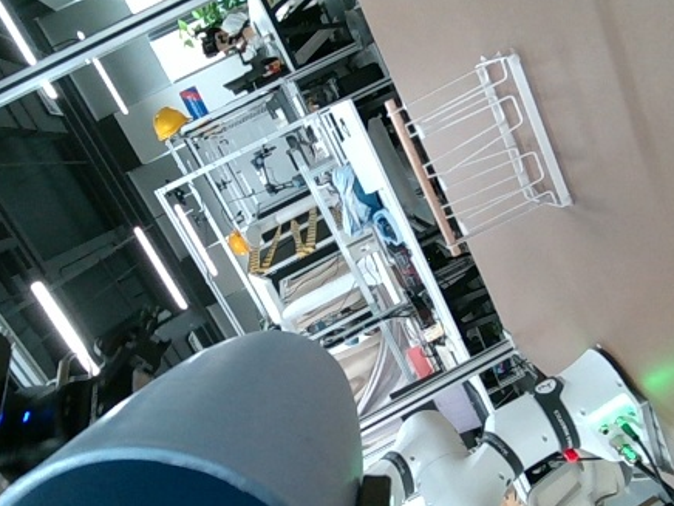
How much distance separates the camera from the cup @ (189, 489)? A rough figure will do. 7 inches or so.
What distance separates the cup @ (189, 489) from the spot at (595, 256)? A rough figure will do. roughly 31 inches
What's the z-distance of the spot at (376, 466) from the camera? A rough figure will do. 41 inches.
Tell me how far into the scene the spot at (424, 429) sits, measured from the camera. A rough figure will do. I'd estimate 41 inches.
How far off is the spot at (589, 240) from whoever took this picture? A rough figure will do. The camera is 33 inches from the spot at (589, 240).
